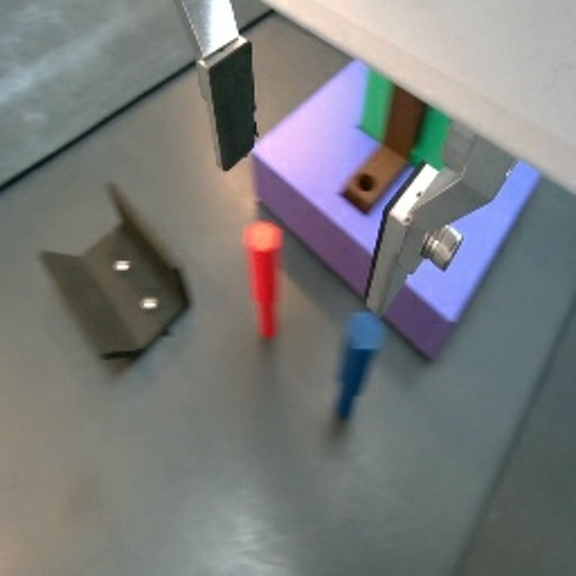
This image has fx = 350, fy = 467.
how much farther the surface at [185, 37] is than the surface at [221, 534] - 11 inches
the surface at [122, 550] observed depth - 10 inches
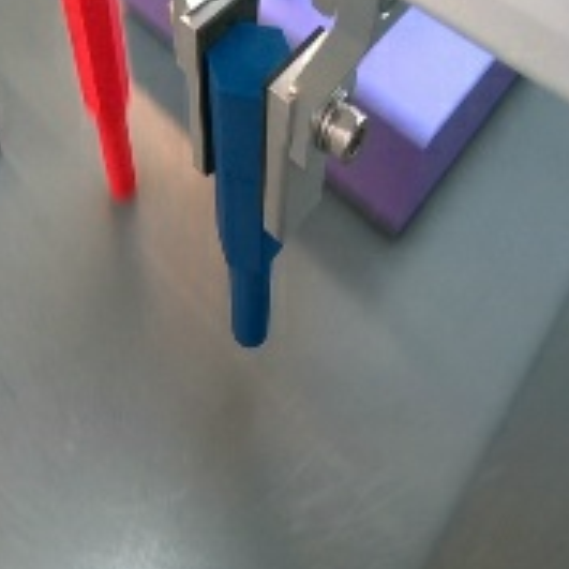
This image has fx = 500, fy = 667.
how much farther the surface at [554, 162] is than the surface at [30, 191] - 2 inches
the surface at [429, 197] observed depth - 11 inches
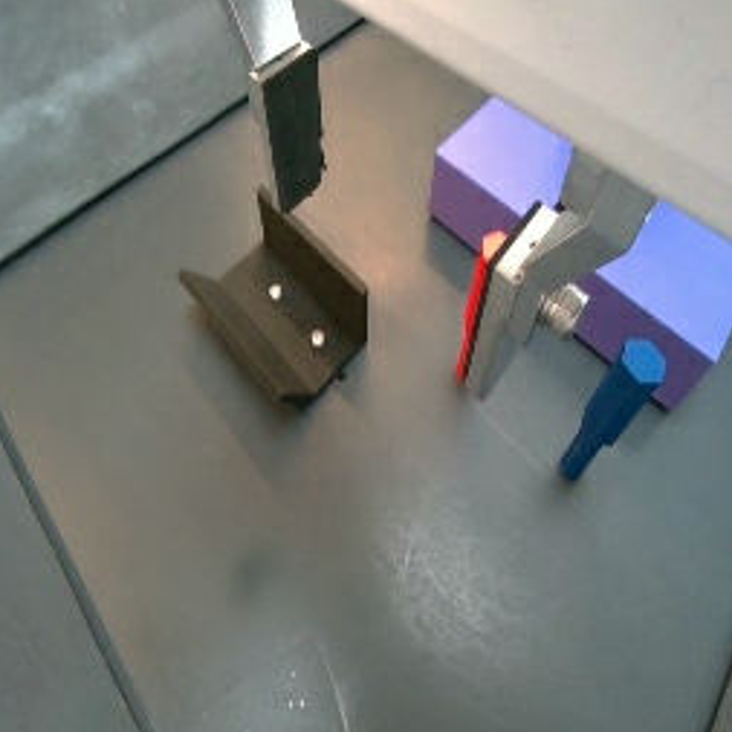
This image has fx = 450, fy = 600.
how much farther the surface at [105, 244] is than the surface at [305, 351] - 2 inches
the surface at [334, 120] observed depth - 19 inches
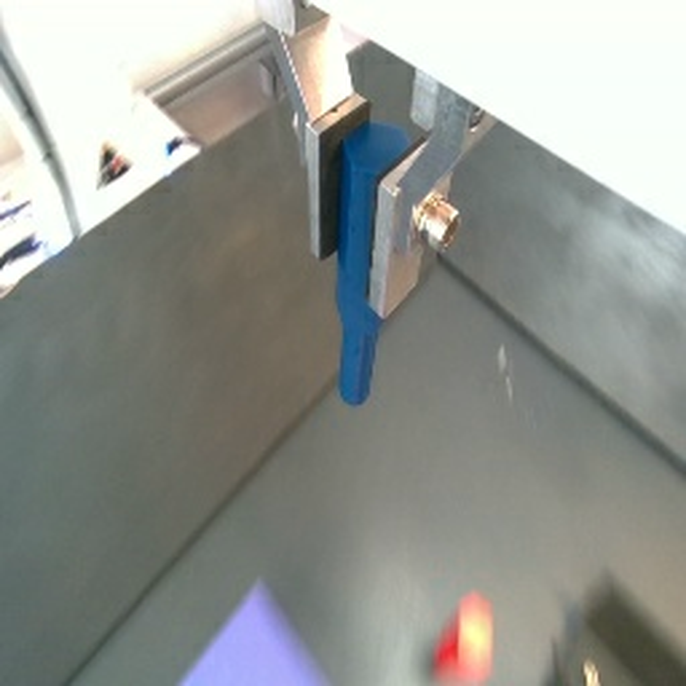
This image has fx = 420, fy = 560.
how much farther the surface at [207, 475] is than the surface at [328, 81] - 10 inches
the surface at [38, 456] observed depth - 12 inches
